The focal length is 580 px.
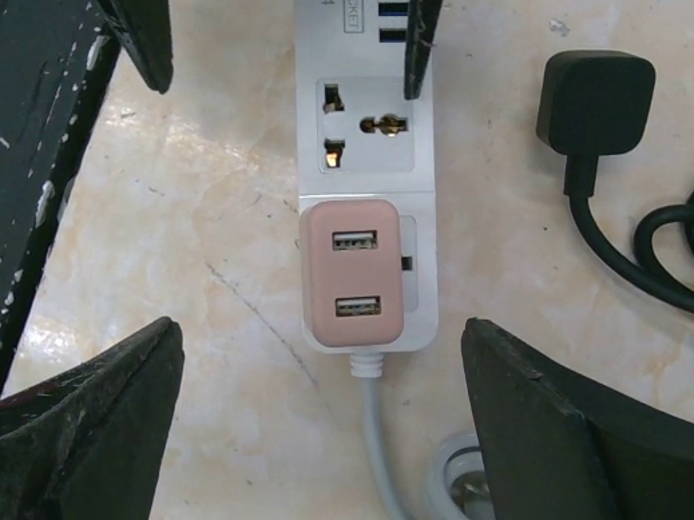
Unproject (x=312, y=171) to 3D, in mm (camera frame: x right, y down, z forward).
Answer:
(-12, -31, 203)

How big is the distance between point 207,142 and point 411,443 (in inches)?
5.80

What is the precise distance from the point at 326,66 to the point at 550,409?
0.489ft

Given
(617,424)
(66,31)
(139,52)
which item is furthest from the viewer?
(66,31)

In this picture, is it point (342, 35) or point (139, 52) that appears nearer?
point (139, 52)

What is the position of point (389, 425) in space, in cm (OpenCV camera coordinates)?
(1.7, 6.7, 23.6)

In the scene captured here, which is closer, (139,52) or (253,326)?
(139,52)

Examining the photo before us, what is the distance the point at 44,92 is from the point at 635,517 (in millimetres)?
243

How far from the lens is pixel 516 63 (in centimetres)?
23.6

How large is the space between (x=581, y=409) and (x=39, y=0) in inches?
9.67

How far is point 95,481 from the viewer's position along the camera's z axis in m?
0.095

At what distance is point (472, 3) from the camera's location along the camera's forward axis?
23.5 cm

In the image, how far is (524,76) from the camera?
0.236m

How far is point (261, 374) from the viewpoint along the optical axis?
234 mm

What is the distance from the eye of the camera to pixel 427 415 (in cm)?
23.6

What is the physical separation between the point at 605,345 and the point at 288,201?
0.469 feet

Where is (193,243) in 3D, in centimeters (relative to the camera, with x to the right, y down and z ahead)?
(-6.2, -0.6, 23.2)

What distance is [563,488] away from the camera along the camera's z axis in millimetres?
88

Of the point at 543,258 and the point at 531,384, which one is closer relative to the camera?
the point at 531,384

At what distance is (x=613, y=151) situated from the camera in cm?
20.9

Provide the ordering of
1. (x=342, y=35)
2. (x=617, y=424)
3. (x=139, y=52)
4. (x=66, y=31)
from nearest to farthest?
(x=617, y=424) < (x=139, y=52) < (x=342, y=35) < (x=66, y=31)

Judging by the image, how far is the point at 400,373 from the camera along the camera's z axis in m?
0.236

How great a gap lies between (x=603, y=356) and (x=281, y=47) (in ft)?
0.599
